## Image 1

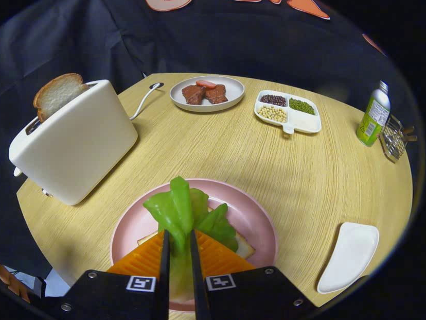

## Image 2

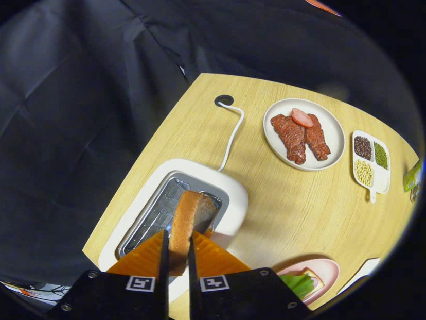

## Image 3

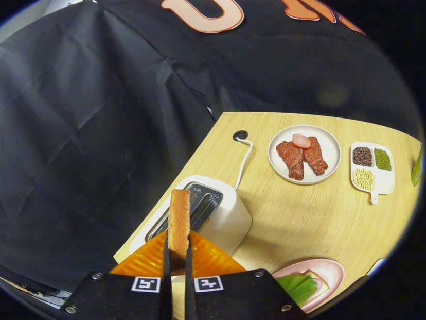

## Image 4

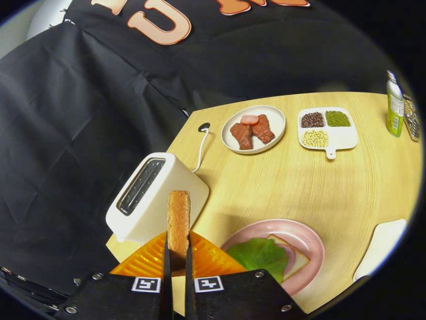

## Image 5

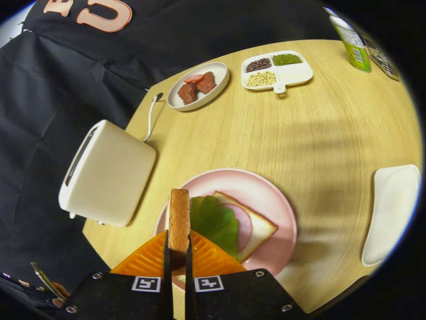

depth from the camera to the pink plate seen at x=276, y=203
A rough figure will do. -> Approximately 18 centimetres.
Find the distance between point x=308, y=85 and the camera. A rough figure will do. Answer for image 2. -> Maybe 52 centimetres.
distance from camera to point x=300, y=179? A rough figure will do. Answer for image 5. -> Point x=300, y=179 sits about 20 centimetres away.
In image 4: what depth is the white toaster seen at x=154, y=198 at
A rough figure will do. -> About 28 centimetres from the camera.
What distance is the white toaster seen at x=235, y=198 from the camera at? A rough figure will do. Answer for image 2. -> I'd estimate 16 centimetres.
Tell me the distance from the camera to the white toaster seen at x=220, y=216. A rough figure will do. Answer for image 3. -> Roughly 23 centimetres from the viewpoint.
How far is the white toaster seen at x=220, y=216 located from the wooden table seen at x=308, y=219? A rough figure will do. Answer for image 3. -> 22 centimetres or so.
